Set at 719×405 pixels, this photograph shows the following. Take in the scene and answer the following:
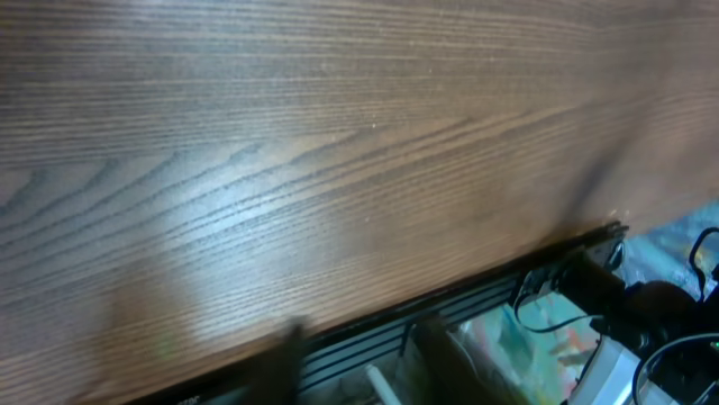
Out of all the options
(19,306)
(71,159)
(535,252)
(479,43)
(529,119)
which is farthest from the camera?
(535,252)

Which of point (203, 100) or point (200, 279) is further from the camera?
point (200, 279)

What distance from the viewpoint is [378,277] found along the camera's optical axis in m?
0.358

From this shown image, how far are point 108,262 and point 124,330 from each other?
61 millimetres

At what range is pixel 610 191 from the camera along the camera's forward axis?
1.674ft

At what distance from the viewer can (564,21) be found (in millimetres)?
301

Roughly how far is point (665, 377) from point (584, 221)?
8.24 inches

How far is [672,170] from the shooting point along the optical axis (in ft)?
1.912

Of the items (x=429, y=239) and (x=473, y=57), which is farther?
(x=429, y=239)

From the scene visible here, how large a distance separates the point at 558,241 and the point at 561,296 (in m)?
0.082

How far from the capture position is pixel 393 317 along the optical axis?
0.397 meters

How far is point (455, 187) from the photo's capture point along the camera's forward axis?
34.3 centimetres

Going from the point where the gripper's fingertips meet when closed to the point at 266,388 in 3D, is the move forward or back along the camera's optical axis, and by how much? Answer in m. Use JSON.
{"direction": "back", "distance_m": 0.036}

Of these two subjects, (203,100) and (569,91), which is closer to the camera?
(203,100)

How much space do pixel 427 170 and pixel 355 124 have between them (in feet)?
0.290

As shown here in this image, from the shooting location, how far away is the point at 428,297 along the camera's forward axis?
422 millimetres

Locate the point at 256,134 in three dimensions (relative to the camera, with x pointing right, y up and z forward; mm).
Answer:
(-64, 43, 225)

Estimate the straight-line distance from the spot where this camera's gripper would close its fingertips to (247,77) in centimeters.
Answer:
16.5

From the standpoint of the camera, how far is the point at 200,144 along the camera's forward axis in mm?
212

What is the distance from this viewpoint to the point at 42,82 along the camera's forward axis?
0.540 ft

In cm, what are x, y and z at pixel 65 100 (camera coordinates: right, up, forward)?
(-14.0, 4.9, 17.2)

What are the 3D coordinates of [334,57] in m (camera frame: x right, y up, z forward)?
(-0.016, 0.089, 0.224)

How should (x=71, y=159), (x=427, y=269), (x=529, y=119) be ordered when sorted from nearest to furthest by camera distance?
(x=71, y=159) < (x=529, y=119) < (x=427, y=269)

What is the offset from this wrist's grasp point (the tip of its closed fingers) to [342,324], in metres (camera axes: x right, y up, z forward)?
(-0.018, -0.089, 0.274)

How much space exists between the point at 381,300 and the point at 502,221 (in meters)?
0.166

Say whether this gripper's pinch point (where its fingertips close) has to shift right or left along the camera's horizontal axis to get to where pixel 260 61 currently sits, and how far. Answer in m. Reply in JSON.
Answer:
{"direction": "left", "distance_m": 0.056}

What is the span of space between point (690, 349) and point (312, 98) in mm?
445
